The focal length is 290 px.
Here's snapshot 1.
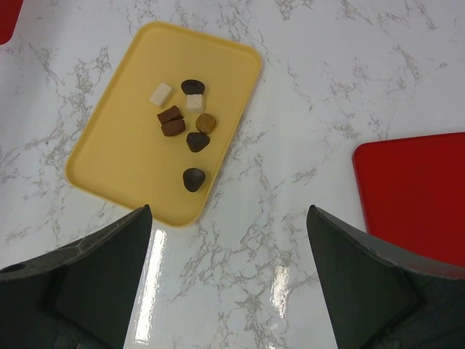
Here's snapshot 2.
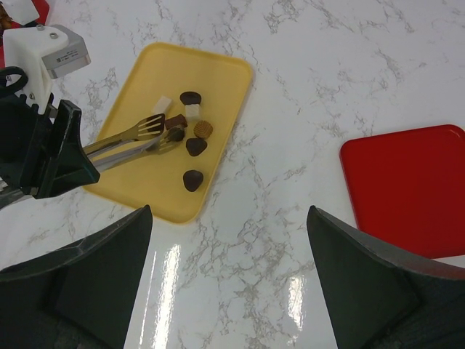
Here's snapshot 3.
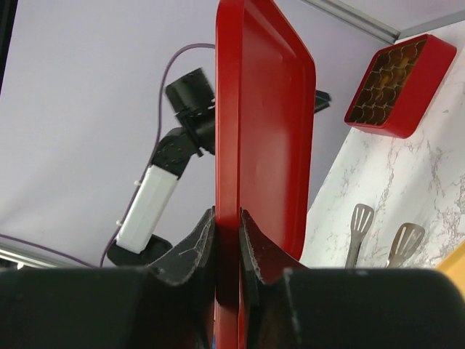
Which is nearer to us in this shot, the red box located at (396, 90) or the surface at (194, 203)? The red box located at (396, 90).
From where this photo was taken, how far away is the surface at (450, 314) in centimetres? 3.1 cm.
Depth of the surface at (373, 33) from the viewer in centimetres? 75.6 cm.
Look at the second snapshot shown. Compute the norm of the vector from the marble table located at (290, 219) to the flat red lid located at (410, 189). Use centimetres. 17.6 cm.
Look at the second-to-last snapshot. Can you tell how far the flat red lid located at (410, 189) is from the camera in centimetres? 40.4 cm.
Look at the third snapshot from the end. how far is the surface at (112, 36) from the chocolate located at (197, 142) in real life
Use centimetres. 26.5 cm.
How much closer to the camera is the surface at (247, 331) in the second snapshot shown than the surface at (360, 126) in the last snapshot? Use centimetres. 24.2 cm.
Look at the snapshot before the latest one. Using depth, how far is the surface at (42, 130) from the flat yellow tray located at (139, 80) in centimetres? 30.1 cm.
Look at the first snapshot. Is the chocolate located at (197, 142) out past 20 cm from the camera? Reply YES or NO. YES.
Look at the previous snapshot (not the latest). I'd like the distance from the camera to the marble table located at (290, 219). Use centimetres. 41.9 cm.
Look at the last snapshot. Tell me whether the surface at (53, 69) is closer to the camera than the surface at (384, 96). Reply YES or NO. NO.
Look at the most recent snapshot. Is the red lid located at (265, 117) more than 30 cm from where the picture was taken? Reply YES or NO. NO.
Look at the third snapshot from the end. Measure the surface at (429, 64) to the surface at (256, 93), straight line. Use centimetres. 27.6 cm.
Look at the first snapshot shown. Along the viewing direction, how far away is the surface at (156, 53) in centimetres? 47.3 cm.
